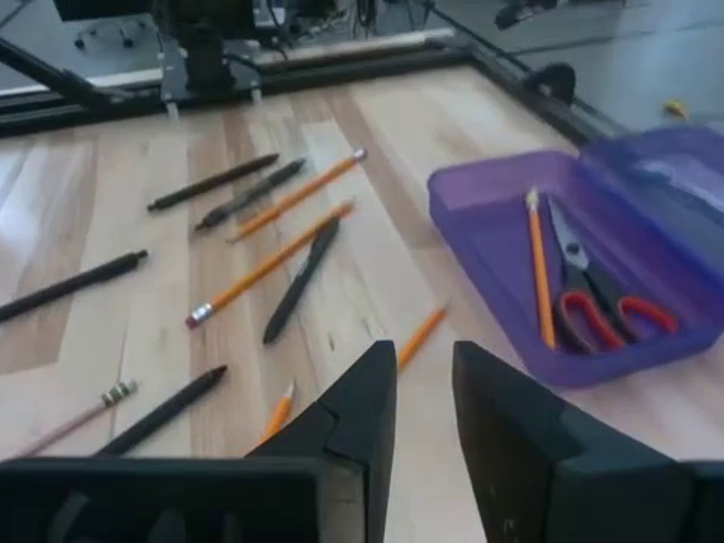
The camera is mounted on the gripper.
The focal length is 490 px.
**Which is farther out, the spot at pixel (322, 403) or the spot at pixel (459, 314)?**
The spot at pixel (459, 314)

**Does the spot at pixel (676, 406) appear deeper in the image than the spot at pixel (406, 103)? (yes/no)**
No

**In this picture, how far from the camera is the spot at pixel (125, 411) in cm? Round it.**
About 30 cm

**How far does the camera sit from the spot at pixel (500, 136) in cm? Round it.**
About 54 cm

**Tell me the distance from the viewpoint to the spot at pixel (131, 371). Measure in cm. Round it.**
About 32 cm

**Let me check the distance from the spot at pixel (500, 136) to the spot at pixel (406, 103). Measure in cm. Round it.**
About 14 cm

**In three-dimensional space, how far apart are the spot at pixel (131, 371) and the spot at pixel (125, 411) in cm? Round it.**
About 3 cm

